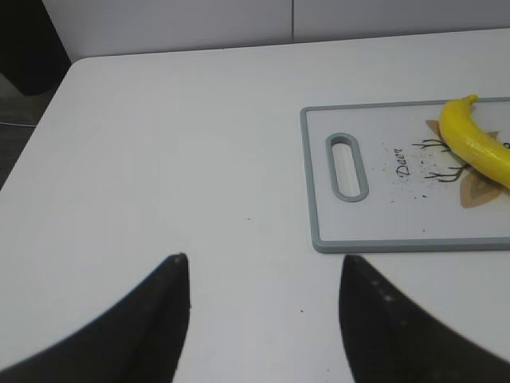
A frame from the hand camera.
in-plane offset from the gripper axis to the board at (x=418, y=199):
Right 17.0 centimetres and down 9.5 centimetres.
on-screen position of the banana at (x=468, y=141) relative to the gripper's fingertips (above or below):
Above.
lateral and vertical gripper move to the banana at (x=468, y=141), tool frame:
Right 22.8 centimetres and down 4.0 centimetres.
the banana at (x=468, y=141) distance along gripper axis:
32.2 centimetres.
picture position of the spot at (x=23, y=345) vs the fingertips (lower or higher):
Lower.
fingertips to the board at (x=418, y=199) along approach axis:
28.8 centimetres.
